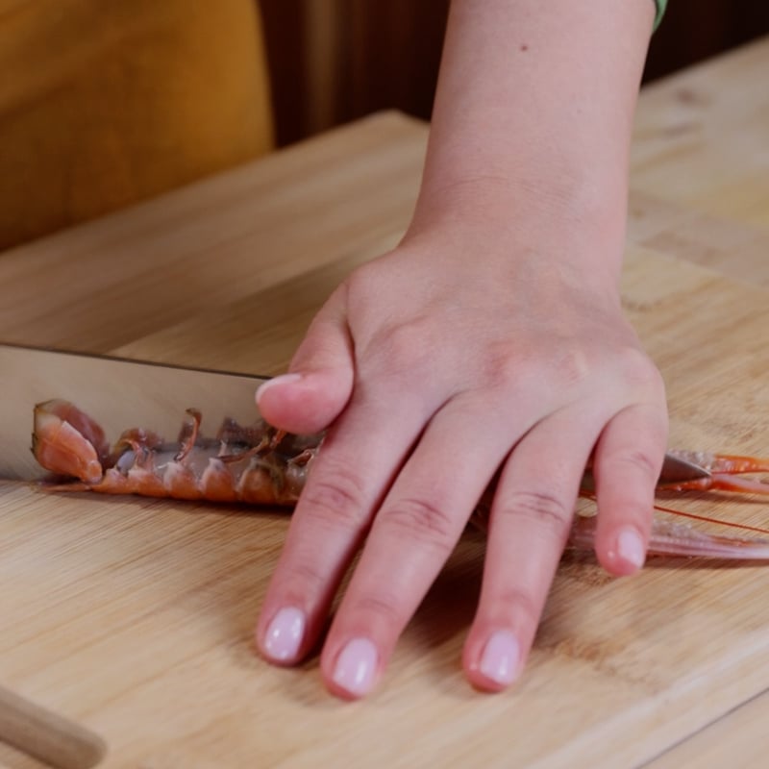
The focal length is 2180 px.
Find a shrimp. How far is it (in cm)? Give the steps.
Pixel: (173, 463)
Opposite edges: (32, 446), (309, 469)
Size in the image = sqrt((309 - 32)**2 + (469 - 446)**2) = 278 px
True size ~ 7.8 cm
Depth = focal length * true size / size in the image = 2180 * 7.8 / 278 = 61.2 cm
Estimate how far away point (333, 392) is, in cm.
57.0
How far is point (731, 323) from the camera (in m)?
0.70
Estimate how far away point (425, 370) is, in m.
0.58
